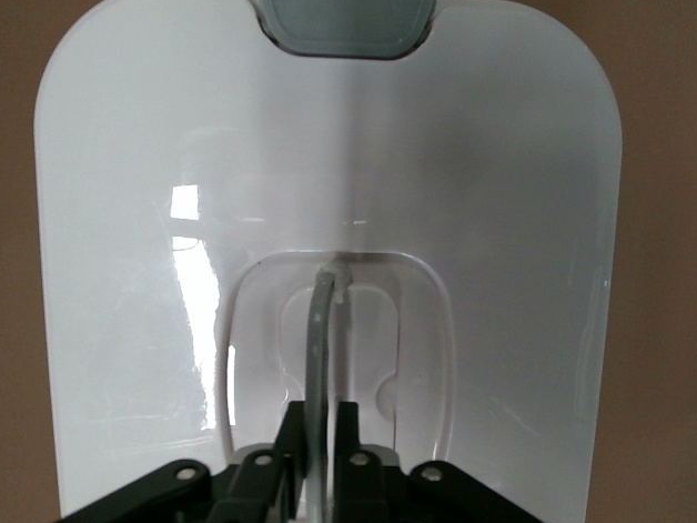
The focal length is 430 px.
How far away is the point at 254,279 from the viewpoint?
18.6 centimetres

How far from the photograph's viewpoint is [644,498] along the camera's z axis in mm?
371

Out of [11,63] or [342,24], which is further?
[11,63]

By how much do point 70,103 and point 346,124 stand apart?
0.111 metres

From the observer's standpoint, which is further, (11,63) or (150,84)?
(11,63)

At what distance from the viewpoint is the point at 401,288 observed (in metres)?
0.190

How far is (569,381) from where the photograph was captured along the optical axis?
20.0 centimetres

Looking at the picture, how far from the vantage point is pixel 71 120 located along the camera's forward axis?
173 mm

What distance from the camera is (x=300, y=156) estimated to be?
0.180 metres

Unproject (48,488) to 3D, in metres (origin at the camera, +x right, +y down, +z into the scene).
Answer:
(-0.229, 0.173, 0.324)

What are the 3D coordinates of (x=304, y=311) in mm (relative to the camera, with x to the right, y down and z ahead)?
(-19, 22, 188)

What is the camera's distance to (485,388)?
0.646 feet

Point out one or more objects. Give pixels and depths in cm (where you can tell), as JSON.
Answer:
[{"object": "thin clear handle", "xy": [321, 328]}, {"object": "grey clip", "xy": [346, 22], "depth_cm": 17.6}]

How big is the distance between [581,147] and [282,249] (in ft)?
0.453

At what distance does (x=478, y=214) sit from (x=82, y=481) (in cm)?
21.1

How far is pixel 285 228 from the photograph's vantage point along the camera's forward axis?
0.602ft

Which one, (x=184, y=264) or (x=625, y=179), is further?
(x=625, y=179)

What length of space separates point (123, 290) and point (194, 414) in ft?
0.204
